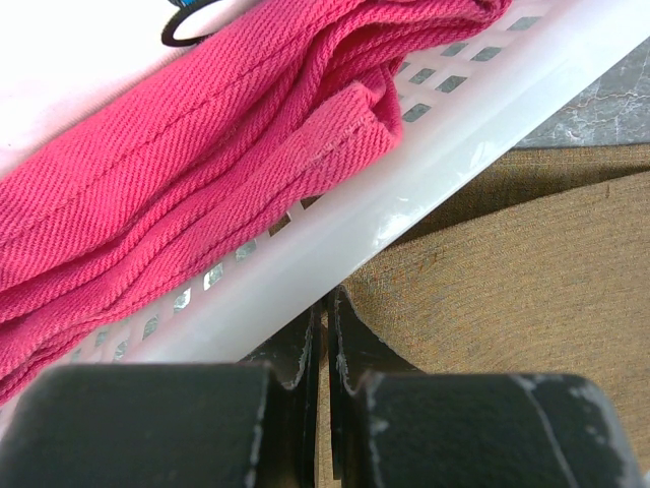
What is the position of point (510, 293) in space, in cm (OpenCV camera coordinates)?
(9.3, 2.5, 20.5)

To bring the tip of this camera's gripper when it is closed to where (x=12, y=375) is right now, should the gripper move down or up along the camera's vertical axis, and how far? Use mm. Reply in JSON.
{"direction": "down", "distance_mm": 19}

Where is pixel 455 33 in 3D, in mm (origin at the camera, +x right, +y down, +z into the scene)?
(30, -51, 95)

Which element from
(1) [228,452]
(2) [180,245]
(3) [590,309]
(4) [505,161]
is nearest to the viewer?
(1) [228,452]

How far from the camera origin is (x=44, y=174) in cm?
9.5

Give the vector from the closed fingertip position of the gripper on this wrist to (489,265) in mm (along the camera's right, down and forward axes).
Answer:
(80, -8, 47)

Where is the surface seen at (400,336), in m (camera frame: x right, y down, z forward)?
(0.033, 0.043, 0.190)

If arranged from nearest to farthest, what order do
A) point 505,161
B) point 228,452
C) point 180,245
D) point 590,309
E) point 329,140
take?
point 228,452 → point 329,140 → point 180,245 → point 505,161 → point 590,309

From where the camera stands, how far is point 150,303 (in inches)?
4.16

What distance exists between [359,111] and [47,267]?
8.8 centimetres

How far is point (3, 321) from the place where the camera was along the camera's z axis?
0.105 m

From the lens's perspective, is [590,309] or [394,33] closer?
[394,33]

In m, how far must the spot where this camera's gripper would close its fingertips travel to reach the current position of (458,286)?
0.078

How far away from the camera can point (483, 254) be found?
0.633 ft

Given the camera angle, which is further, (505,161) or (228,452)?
(505,161)

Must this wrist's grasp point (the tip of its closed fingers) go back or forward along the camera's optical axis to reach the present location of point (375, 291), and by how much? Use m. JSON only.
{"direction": "forward", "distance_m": 0.027}

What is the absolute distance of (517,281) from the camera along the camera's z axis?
20.4cm

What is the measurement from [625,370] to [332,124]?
0.267 meters

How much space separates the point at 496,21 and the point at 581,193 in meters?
0.141

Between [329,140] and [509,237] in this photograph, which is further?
[509,237]

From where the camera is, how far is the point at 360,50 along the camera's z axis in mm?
96

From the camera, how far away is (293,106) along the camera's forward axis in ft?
0.310

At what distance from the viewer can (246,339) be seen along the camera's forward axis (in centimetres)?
9.2

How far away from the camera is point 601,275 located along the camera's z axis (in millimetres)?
217

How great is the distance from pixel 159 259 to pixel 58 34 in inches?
2.10

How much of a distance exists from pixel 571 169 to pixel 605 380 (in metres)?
0.139

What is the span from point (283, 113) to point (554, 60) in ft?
0.194
